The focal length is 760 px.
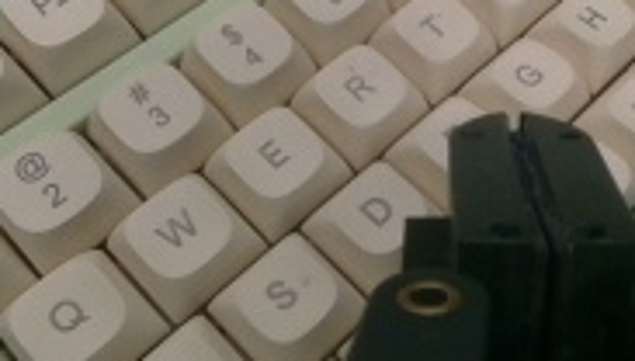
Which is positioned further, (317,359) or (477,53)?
(477,53)

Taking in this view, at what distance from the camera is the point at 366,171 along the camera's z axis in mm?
122

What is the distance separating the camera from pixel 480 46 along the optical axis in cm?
13.4

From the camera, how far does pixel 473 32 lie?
0.133 meters

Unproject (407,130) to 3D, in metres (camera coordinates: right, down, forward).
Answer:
(0.016, -0.009, 0.130)

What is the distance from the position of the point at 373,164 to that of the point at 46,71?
0.185 ft

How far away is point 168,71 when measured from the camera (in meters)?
0.127

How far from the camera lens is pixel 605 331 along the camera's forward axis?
0.236 feet

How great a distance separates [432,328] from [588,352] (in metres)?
0.019

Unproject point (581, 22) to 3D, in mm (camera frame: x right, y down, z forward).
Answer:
(49, -29, 133)

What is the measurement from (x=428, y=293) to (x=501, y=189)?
0.054 feet

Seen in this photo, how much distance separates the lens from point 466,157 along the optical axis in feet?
0.284

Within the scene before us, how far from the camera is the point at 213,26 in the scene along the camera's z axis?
0.131 metres

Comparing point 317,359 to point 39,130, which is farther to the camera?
point 39,130

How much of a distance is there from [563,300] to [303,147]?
0.060 m

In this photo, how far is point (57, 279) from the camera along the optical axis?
0.377 ft

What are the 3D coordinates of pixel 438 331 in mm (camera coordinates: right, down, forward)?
(11, 13, 65)

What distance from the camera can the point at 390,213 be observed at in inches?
4.61

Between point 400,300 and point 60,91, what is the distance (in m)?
0.087

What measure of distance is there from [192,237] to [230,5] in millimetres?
48
